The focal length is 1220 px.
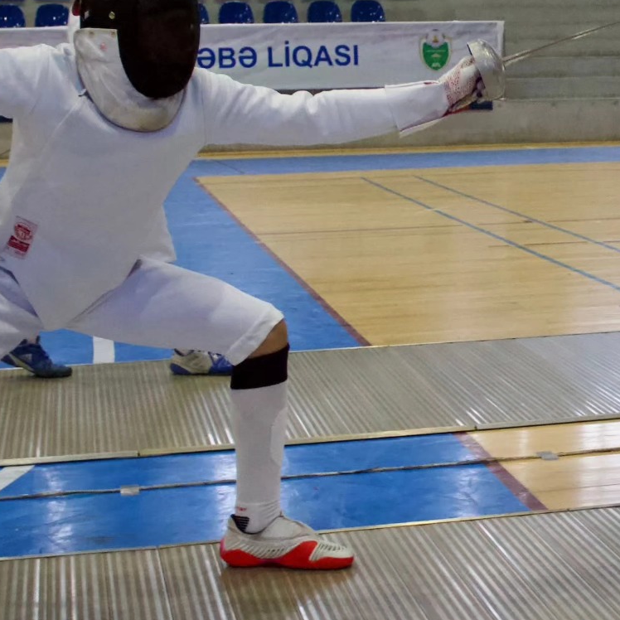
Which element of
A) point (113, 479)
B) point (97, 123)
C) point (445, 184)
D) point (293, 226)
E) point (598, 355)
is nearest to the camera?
point (97, 123)

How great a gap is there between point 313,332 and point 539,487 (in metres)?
1.54

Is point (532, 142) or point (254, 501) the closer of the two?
point (254, 501)

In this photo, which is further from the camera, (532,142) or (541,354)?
(532,142)

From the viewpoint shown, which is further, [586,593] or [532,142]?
[532,142]

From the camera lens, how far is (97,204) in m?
2.13

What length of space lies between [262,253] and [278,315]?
3.41m

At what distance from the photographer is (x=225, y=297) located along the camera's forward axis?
2267 millimetres

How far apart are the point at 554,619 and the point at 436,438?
0.97m

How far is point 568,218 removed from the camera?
6612 millimetres

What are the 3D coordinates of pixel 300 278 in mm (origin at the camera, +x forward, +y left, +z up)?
(5107, 38, 134)

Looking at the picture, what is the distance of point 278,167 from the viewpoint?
973 centimetres

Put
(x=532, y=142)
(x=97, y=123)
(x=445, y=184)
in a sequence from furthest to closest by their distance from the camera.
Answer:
(x=532, y=142) → (x=445, y=184) → (x=97, y=123)

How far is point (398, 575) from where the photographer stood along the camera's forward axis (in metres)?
2.31

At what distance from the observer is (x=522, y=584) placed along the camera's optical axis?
7.34ft

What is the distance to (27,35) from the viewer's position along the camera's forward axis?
9.21 meters

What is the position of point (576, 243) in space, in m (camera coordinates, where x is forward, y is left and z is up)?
(5.82, -1.29, 0.32)

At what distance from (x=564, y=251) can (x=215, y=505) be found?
3264mm

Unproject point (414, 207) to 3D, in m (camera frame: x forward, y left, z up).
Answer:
(7.17, -0.62, 0.61)

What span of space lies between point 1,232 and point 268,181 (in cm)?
666

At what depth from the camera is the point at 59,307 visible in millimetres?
2207

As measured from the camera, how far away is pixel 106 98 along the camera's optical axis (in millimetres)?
2082

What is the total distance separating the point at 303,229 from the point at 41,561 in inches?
163
